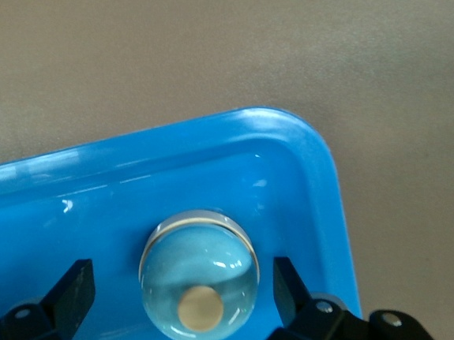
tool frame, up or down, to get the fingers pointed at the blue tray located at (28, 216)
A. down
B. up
B.
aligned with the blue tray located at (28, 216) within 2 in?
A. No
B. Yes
A.
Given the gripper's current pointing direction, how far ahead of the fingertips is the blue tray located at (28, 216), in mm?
8 mm
